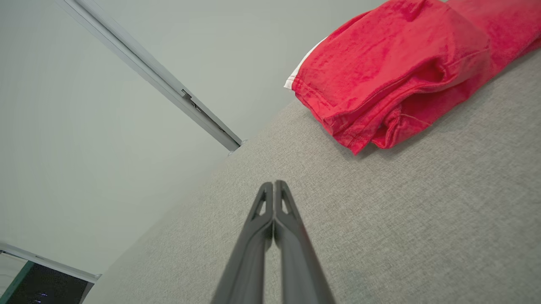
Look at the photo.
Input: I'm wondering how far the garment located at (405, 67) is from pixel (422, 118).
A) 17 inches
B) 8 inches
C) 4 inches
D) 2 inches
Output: D)
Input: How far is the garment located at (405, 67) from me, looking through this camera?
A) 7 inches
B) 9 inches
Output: A)
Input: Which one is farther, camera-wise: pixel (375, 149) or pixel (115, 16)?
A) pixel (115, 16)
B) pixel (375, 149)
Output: A)
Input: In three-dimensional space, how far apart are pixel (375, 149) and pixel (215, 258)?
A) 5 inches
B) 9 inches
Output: B)
